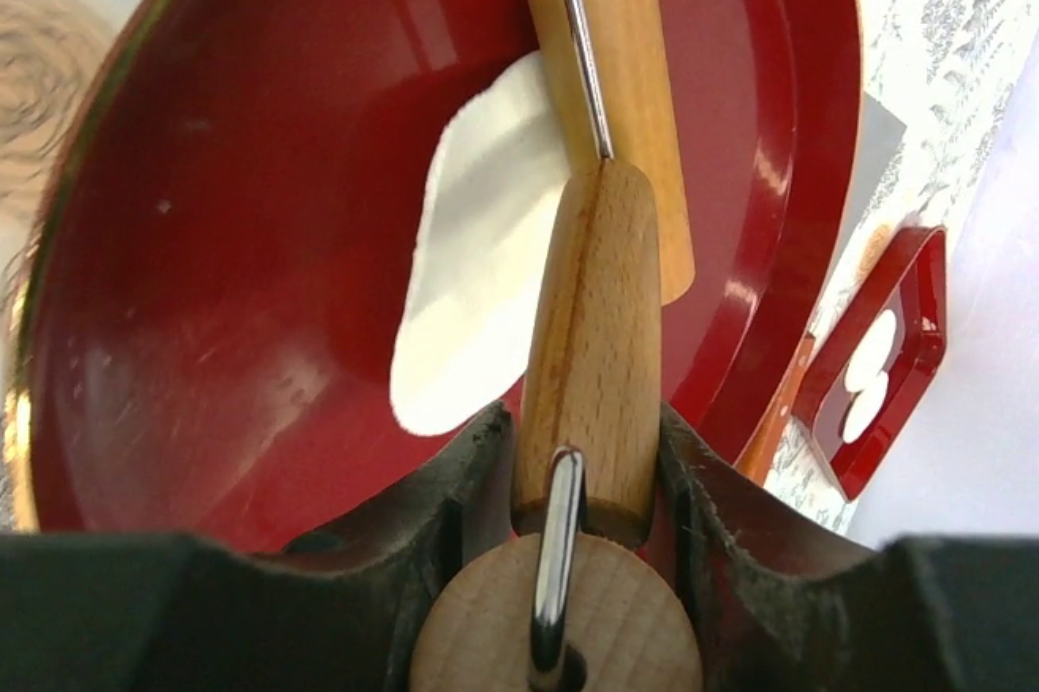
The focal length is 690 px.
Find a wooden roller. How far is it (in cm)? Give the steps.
Position in the image: (592, 378)
Edges: (531, 345), (660, 358)
Apparent size = sqrt((660 - 531)^2 + (358 - 345)^2) = 130 px
Physical size ≈ 2.5 cm
Distance = focal length * physical size / apparent size = 690 * 2.5 / 130 = 13.3 cm
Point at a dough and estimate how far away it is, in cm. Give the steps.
Position in the image: (498, 174)
Edges: (440, 433), (525, 57)
Apparent size = sqrt((525 - 440)^2 + (433 - 57)^2) = 385 px
Physical size ≈ 11.3 cm
Distance = focal length * physical size / apparent size = 690 * 11.3 / 385 = 20.3 cm
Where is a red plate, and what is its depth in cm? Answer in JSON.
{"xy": [302, 56], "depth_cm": 14.1}
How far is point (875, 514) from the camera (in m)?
0.718
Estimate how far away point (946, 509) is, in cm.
65.7
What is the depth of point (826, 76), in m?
0.262
